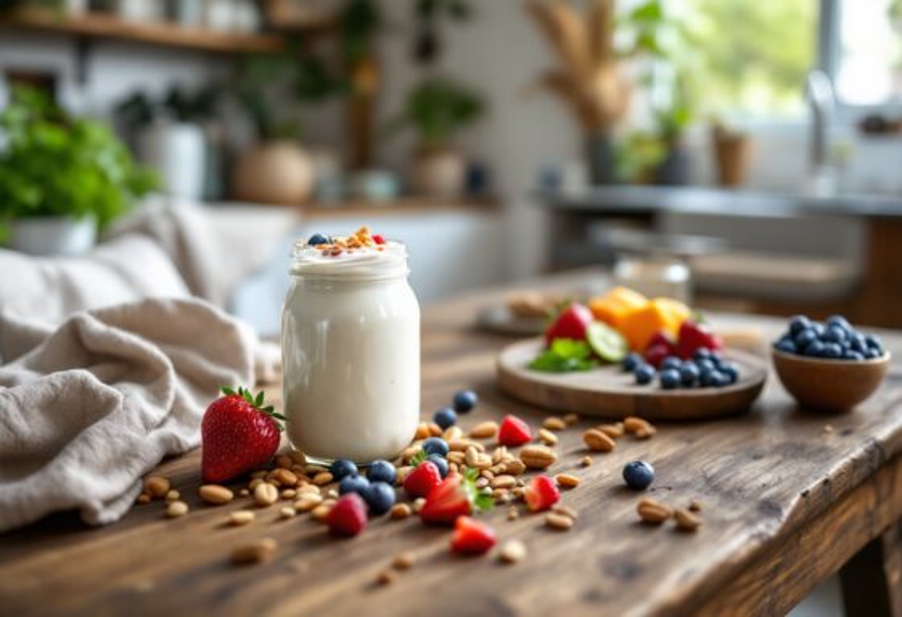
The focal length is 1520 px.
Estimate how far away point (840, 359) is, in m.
0.933
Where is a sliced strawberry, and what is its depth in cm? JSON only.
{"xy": [454, 498], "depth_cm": 74.4}
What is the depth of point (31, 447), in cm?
78.1
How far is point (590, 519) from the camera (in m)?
0.752
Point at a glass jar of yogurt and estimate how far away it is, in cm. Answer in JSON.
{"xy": [351, 349], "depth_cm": 80.7}
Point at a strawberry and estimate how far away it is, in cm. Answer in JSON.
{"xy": [237, 434], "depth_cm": 79.2}
